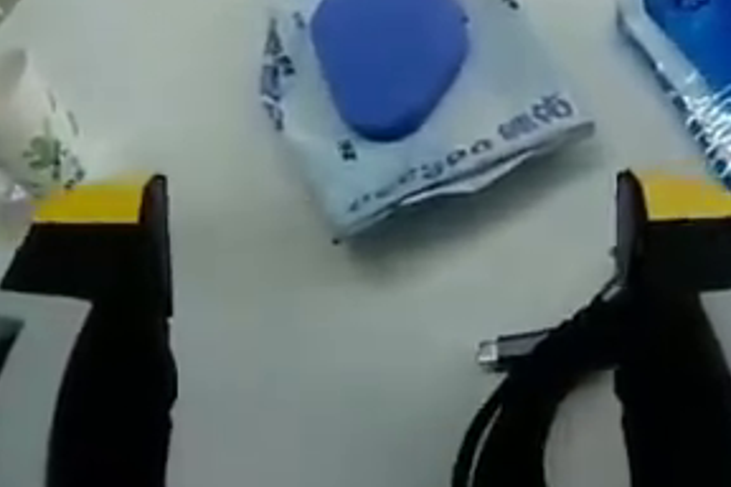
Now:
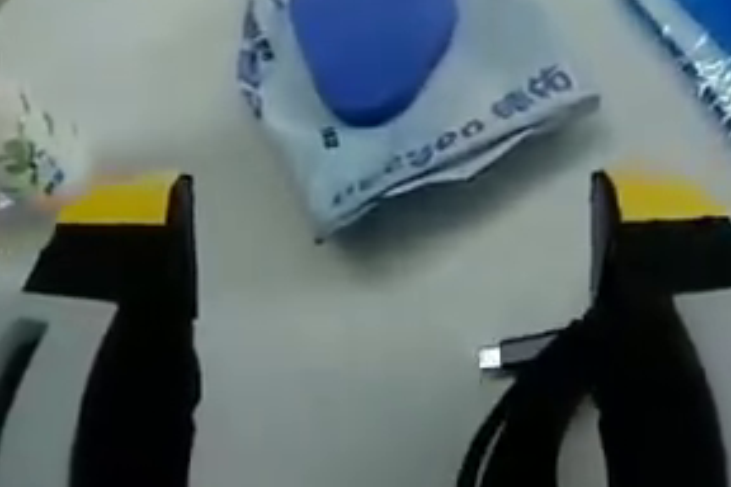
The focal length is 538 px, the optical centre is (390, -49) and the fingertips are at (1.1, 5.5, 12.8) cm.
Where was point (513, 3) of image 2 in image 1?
[521, 35]
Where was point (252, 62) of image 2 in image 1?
[274, 76]
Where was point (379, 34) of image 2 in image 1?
[395, 57]
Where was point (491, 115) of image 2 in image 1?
[497, 136]
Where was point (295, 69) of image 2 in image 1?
[315, 85]
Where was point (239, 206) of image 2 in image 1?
[259, 209]
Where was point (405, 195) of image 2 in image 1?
[418, 204]
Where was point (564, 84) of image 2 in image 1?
[565, 112]
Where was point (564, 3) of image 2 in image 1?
[568, 37]
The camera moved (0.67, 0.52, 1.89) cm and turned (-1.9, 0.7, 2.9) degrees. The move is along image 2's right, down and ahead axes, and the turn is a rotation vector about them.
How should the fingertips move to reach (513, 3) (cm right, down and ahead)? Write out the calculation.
Same point in image 1: (521, 35)
Lens distortion: small
Without the rotation = (521, 35) rotated by (1.9, -0.7, -2.9) degrees = (517, 10)
Shift in y = 10 - 3 = 7 px, too small to triangulate
Depth ≈ 21.1 cm
Right of the camera ≈ 5.0 cm
Down from the camera ≈ 2.1 cm
From the fingertips = (right, down, depth) - fingertips = (5.0, 2.1, 21.1) - (1.1, 5.5, 12.8) = (3.9, -3.4, 8.3) cm
Between the fingers? no
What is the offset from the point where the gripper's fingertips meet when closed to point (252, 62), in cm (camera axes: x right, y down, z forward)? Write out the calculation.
Same point in image 1: (274, 76)
Lens distortion: small
Without the rotation = (274, 76) rotated by (1.9, -0.7, -2.9) degrees = (274, 63)
Shift in x = 274 - 252 = 22 px
Pixels from centre = 274 - 390 = -116 px
Depth = (focal length · move right - pixels from centre · move ahead) / shift = (538 · 0.67 - (-116) · 1.89) / 22 = (360.46 - (-219.24)) / 22 = 579.7 / 22 = 26.4 cm
Right of the camera ≈ -7.0 cm
Down from the camera ≈ 5.6 cm
From the fingertips = (right, down, depth) - fingertips = (-7.0, 5.6, 26.4) - (1.1, 5.5, 12.8) = (-8.1, 0.1, 13.6) cm
Between the fingers? no
